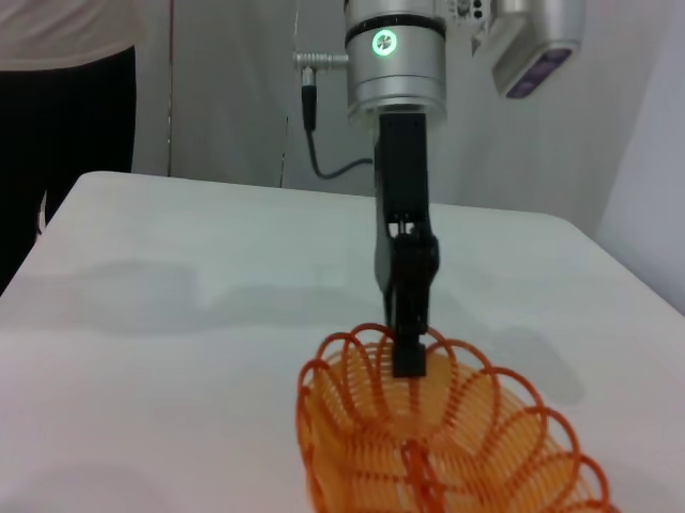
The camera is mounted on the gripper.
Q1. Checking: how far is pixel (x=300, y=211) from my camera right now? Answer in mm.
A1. It's roughly 698 millimeters from the lens.

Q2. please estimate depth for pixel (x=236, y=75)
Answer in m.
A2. About 1.322 meters from the camera.

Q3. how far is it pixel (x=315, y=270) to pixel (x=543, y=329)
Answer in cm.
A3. approx 20.4 centimeters

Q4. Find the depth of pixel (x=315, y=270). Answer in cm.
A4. About 58.0 centimeters from the camera.

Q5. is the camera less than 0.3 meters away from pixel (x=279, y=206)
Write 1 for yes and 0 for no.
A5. 0

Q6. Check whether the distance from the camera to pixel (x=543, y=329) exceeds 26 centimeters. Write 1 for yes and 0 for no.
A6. 1

